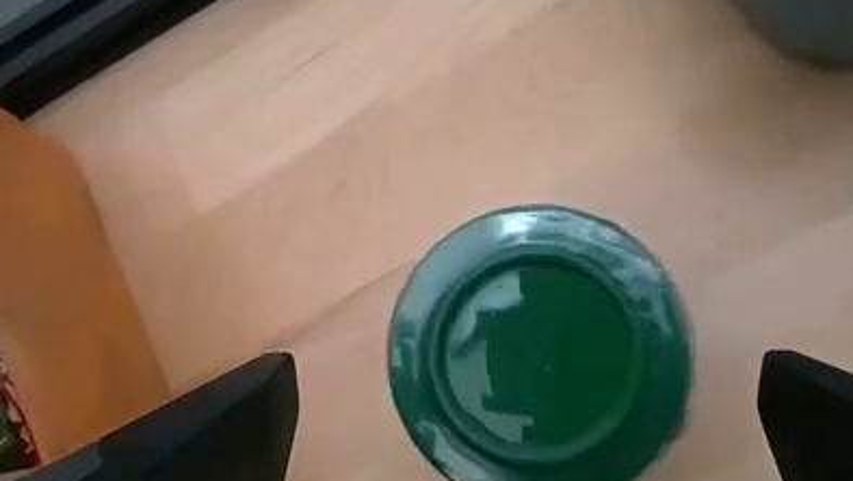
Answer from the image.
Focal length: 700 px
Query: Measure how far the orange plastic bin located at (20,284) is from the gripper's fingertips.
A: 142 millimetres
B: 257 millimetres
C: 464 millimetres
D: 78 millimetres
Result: A
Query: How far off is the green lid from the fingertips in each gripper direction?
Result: 2 millimetres right, 9 millimetres up and 6 millimetres back.
